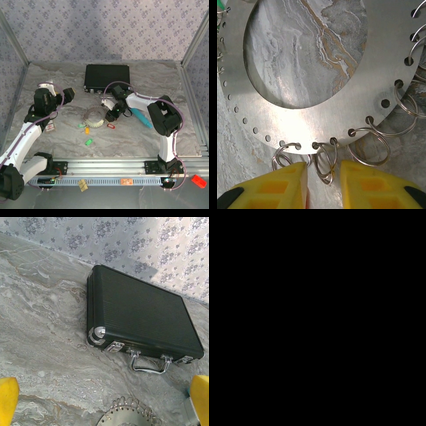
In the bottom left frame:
Along the camera's viewing axis, the spot at (133, 305) is 38.9 centimeters out.
The picture puts the spot at (202, 336) at a depth of 58.7 centimeters.
Looking at the spot at (41, 239) and the metal handle at (150, 371), the one further back is the spot at (41, 239).
The camera is separated from the spot at (5, 367) by 26.2 centimeters.
Going straight from the metal handle at (150, 371) to the spot at (13, 405) covers 33.5 centimeters.
Between the spot at (13, 405) and the spot at (131, 314), the one that comes first in depth is the spot at (13, 405).
The estimated distance from the spot at (5, 367) to the spot at (131, 314) is 25.4 centimeters.
The distance of the spot at (133, 305) from the spot at (131, 293) is about 4.0 centimeters.
